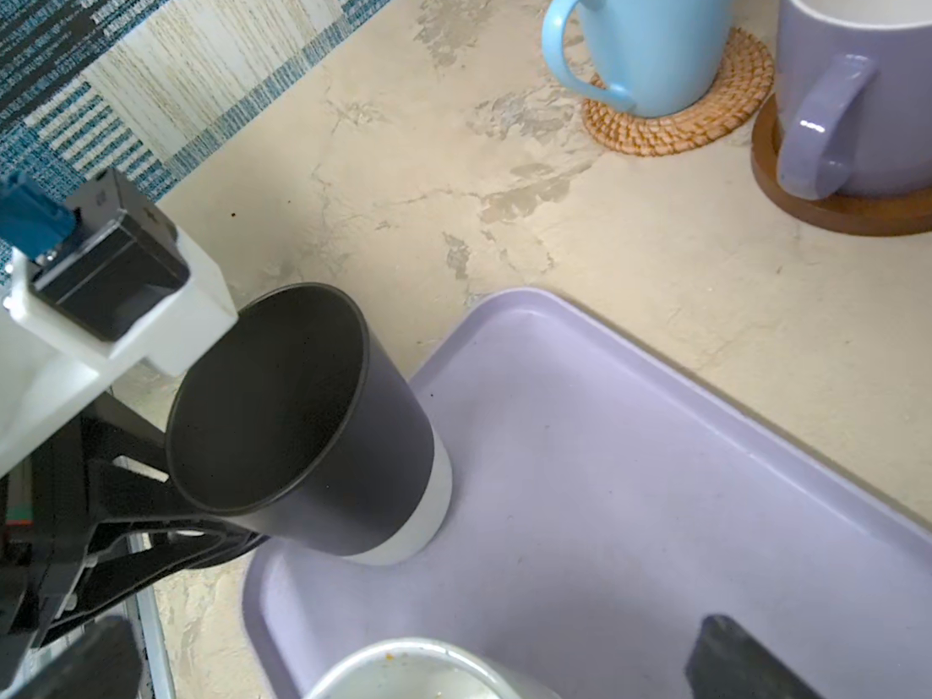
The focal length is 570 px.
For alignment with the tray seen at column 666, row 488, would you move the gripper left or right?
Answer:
Pretty sure it's right.
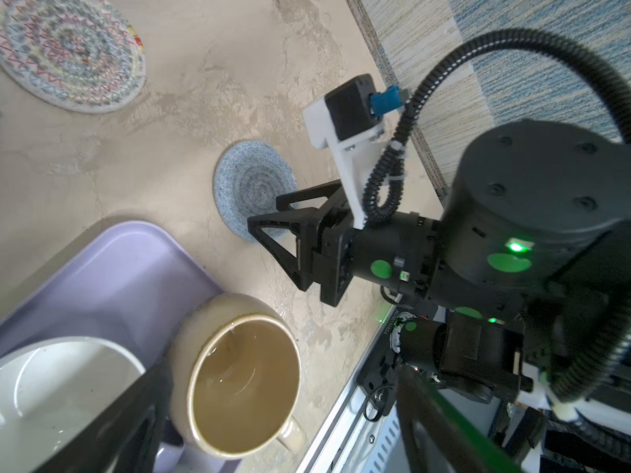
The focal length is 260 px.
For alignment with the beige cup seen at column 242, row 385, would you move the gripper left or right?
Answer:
Pretty sure it's left.
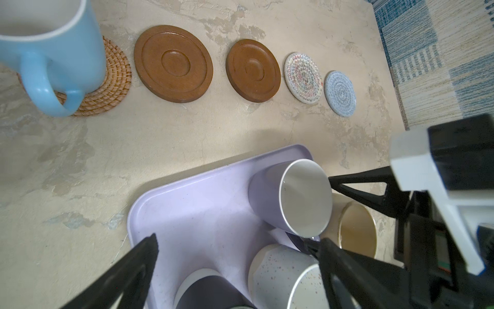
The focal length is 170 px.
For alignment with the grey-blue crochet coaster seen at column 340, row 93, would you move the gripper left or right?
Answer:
Pretty sure it's right.
